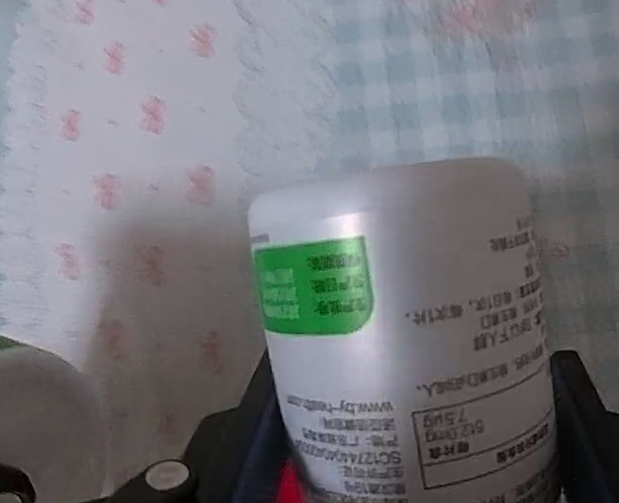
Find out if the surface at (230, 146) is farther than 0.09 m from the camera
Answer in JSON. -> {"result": true}
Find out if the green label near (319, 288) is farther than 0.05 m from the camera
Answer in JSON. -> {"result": true}
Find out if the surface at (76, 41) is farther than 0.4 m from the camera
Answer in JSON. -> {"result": false}
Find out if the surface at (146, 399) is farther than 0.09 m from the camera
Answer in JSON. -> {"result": true}
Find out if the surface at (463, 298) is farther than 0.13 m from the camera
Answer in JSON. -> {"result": false}
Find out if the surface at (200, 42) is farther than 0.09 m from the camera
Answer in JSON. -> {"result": true}
